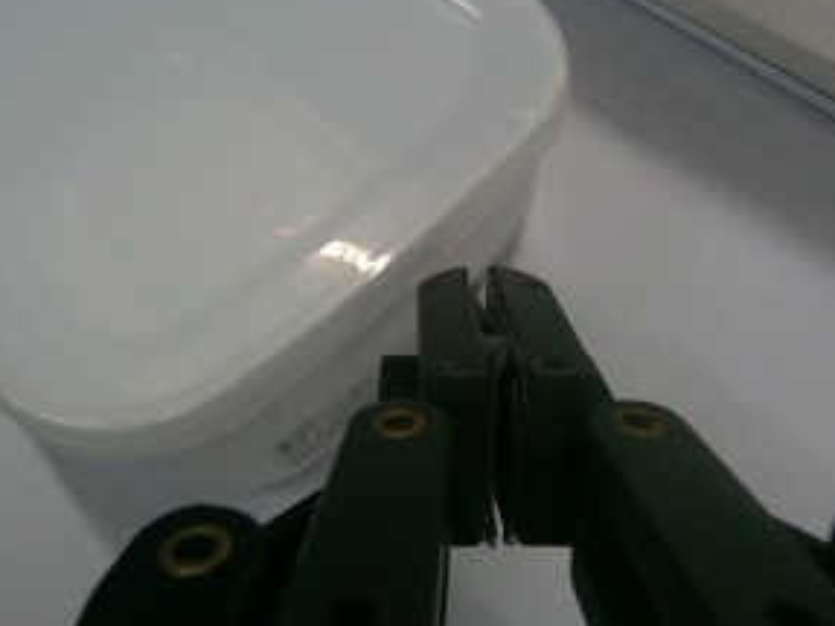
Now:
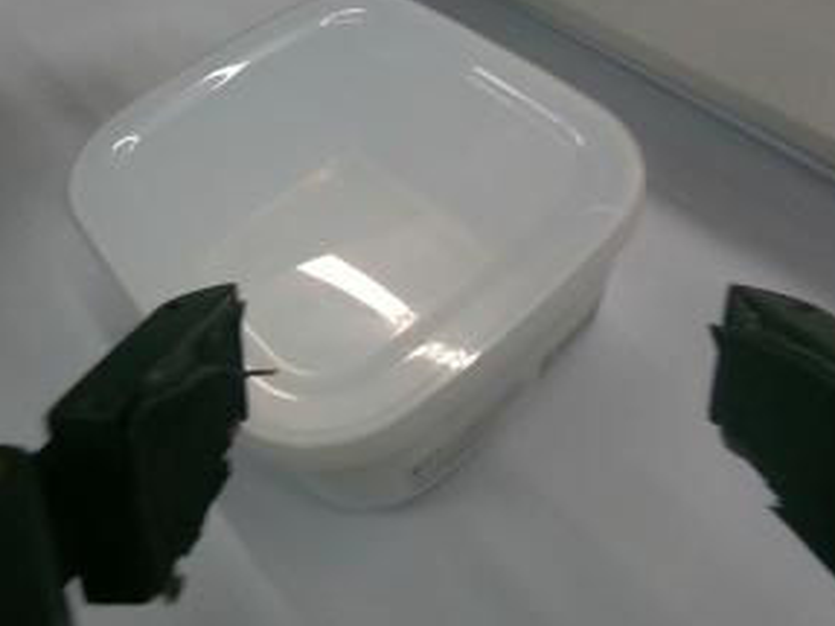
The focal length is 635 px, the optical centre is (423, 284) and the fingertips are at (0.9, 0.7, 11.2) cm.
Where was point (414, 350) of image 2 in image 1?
[272, 287]
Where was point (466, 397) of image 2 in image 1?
[335, 350]
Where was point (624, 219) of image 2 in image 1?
[540, 123]
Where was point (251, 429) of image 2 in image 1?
[29, 409]
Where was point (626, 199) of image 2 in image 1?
[544, 100]
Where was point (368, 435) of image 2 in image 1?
[184, 411]
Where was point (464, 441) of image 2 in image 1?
[347, 407]
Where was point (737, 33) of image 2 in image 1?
out of view
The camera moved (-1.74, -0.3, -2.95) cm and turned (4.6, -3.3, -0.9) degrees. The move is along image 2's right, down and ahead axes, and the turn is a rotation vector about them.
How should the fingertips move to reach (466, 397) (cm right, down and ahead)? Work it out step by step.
Match in image 1: (335, 350)
Lens distortion: small
With the camera's turn undone = (335, 350) rotated by (-4.6, 3.3, 0.9) degrees = (370, 400)
Parallax in x = 370 - 466 = -96 px
Pixels from centre = 370 - 423 = -53 px
Depth = (focal length * move right - pixels from centre * move ahead) / parallax = (635 * (-1.74) - (-53) * (-2.95)) / (-96) = (-1104.9 - 156.35) / (-96) = -1261.25 / (-96) = 13.1 cm
Right of the camera = (x - centre x) * depth / focal length = (466 - 423) * 13.1 / 635 = 0.9 cm
Down from the camera = (y - centre y) * depth / focal length = (397 - 284) * 13.1 / 635 = 2.3 cm
Offset = (right, down, depth) - fingertips = (0.9, 2.3, 13.1) - (0.9, 0.7, 11.2) = (0.0, 1.6, 1.9) cm
Would the fingertips close on that exact spot? no
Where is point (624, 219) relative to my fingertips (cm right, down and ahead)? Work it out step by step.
Match in image 1: (540, 123)
Lens distortion: small
With the camera's turn undone = (540, 123) rotated by (-4.6, 3.3, 0.9) degrees = (578, 177)
Parallax in x = 578 - 624 = -46 px
Pixels from centre = 578 - 423 = 155 px
Depth = (focal length * move right - pixels from centre * move ahead) / parallax = (635 * (-1.74) - 155 * (-2.95)) / (-46) = (-1104.9 - (-457.25)) / (-46) = -647.65 / (-46) = 14.1 cm
Right of the camera = (x - centre x) * depth / focal length = (624 - 423) * 14.1 / 635 = 4.5 cm
Down from the camera = (y - centre y) * depth / focal length = (219 - 284) * 14.1 / 635 = -1.4 cm
Offset = (right, down, depth) - fingertips = (4.5, -1.4, 14.1) - (0.9, 0.7, 11.2) = (3.6, -2.1, 2.9) cm
Would the fingertips close on that exact spot? no
